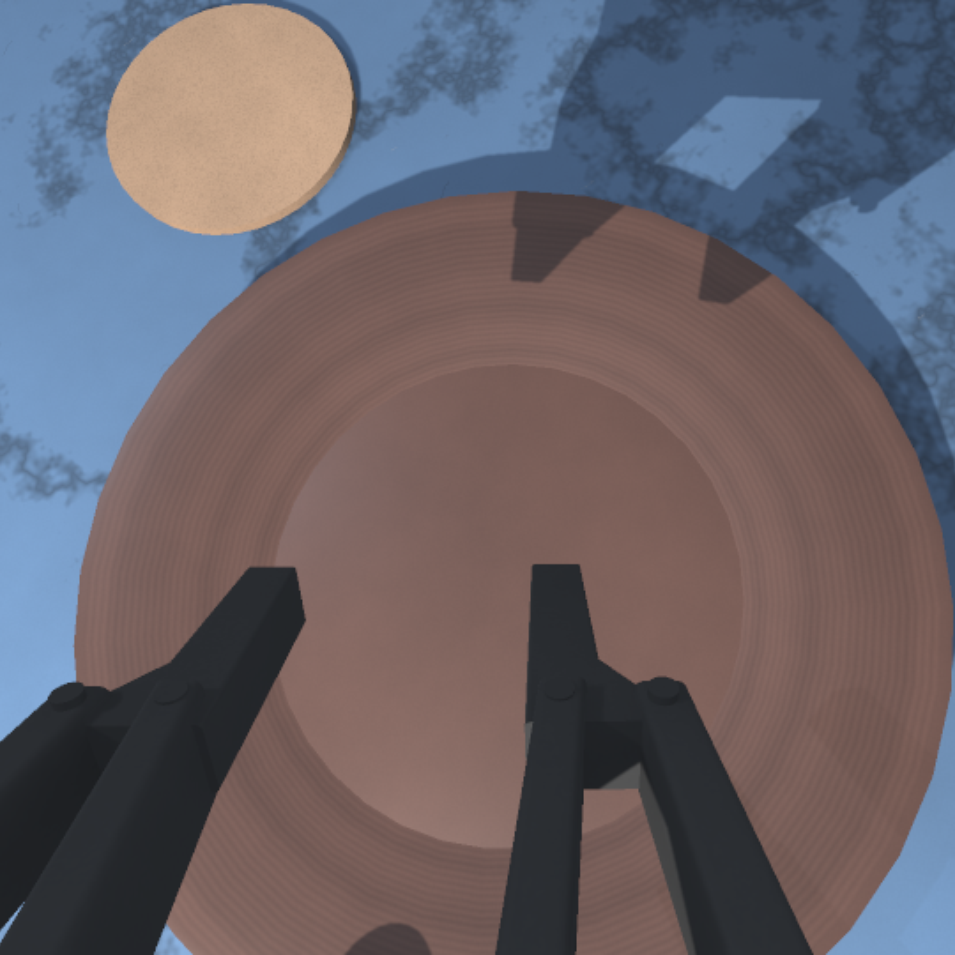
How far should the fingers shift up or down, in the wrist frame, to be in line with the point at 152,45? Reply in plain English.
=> In gripper coordinates, the vertical delta from the gripper's pointing axis to the point at 152,45 is 4.5in up.
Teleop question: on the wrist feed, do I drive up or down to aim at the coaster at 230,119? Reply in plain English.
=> To line up on the coaster, the camera view shows the gripper should go up.
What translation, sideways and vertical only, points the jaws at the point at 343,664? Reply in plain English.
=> Before approaching the point at 343,664, the arm must first move 1.5in to the left and 2.7in down.
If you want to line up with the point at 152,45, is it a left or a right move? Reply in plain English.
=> Relative to the gripper, the point at 152,45 is on the left.
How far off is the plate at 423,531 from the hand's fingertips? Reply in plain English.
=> Distance from the claw tips to the plate is estimated at 3.7in.
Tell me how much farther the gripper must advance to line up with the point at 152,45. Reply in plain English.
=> Only counting the approach direction, the point at 152,45 is forward of the fingertip plane by 8.2in.
